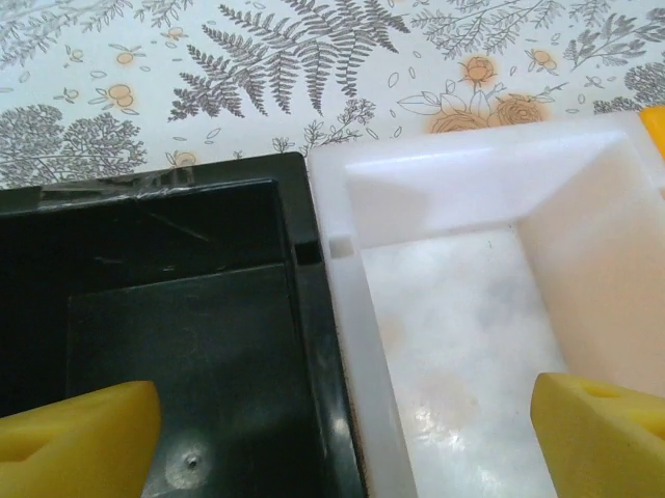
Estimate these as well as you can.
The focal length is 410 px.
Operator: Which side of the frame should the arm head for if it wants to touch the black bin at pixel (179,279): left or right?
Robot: Left
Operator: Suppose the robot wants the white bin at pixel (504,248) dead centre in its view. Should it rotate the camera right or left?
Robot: Right
